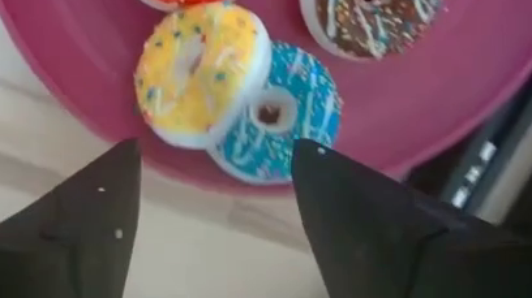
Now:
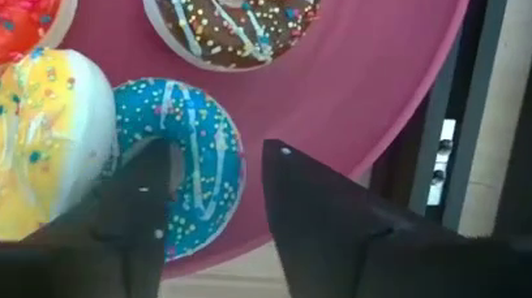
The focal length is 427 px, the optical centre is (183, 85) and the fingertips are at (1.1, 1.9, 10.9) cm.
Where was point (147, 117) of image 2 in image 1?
[280, 72]
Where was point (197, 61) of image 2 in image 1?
[324, 41]
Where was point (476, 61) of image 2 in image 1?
[527, 106]
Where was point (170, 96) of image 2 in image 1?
[300, 60]
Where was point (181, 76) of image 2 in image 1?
[308, 49]
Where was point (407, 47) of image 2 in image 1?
[482, 78]
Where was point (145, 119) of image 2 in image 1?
[277, 72]
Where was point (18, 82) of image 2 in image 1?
[209, 21]
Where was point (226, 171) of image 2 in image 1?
[329, 125]
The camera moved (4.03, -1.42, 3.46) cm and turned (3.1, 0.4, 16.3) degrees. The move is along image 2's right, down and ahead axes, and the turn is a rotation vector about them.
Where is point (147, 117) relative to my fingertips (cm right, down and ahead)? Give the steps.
Same point in image 1: (280, 72)
Lens distortion: small
With the camera's turn undone = (280, 72) rotated by (-3.1, -0.4, -16.3) degrees = (272, 69)
Parallax in x = 272 - 147 = 125 px
Pixels from centre = 272 - 183 = 89 px
Depth = (focal length * move right - pixels from centre * move ahead) / parallax = (427 * 4.03 - 89 * 3.46) / 125 = (1720.81 - 307.94) / 125 = 1412.87 / 125 = 11.3 cm
Right of the camera = (x - centre x) * depth / focal length = (147 - 183) * 11.3 / 427 = -1.0 cm
Down from the camera = (y - centre y) * depth / focal length = (117 - 85) * 11.3 / 427 = 0.8 cm
Offset = (right, down, depth) - fingertips = (-1.0, 0.8, 11.3) - (1.1, 1.9, 10.9) = (-2.1, -1.1, 0.4) cm
Between the fingers? maybe
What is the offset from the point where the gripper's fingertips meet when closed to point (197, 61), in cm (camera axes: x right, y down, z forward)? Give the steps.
Same point in image 1: (324, 41)
Lens distortion: small
With the camera's turn undone = (324, 41) rotated by (-3.1, -0.4, -16.3) degrees = (305, 27)
Parallax in x = 305 - 197 = 108 px
Pixels from centre = 305 - 183 = 122 px
Depth = (focal length * move right - pixels from centre * move ahead) / parallax = (427 * 4.03 - 122 * 3.46) / 108 = (1720.81 - 422.12) / 108 = 1298.69 / 108 = 12.0 cm
Right of the camera = (x - centre x) * depth / focal length = (197 - 183) * 12.0 / 427 = 0.4 cm
Down from the camera = (y - centre y) * depth / focal length = (61 - 85) * 12.0 / 427 = -0.7 cm
Offset = (right, down, depth) - fingertips = (0.4, -0.7, 12.0) - (1.1, 1.9, 10.9) = (-0.7, -2.6, 1.1) cm
Between the fingers? no
